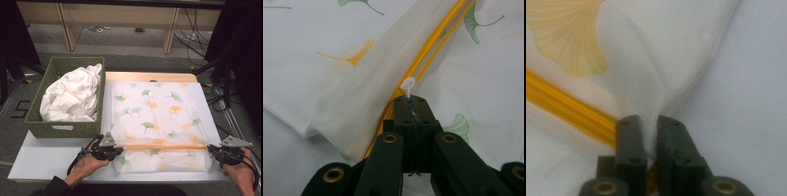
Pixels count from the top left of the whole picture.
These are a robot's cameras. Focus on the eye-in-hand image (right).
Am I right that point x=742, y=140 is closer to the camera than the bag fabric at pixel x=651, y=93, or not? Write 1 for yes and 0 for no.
0
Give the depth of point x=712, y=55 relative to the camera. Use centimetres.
17.4
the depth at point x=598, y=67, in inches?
5.3
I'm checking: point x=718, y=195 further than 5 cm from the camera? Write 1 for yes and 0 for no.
1
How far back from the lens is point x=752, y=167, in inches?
5.8
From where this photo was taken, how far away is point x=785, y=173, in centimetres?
14.9
